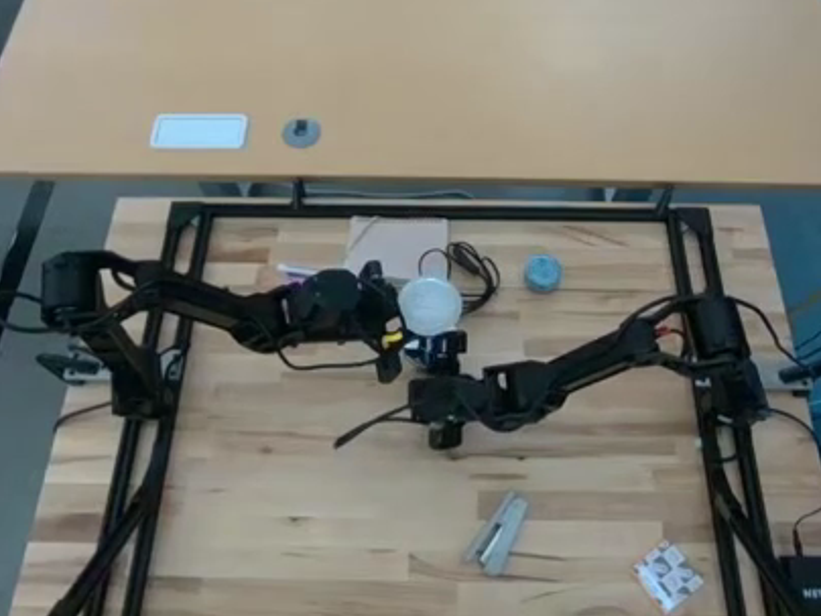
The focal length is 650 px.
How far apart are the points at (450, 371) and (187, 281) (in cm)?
40.2
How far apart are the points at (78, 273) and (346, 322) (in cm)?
34.3
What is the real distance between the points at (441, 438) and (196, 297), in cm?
41.6
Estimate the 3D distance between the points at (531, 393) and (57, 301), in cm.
55.5
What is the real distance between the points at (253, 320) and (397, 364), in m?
0.208
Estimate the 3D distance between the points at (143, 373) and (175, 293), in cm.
22.0
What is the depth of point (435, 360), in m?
0.986
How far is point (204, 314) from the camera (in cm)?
78.8
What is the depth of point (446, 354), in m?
0.964
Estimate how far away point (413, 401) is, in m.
0.927
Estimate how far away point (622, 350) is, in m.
0.736
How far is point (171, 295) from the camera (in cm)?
73.7
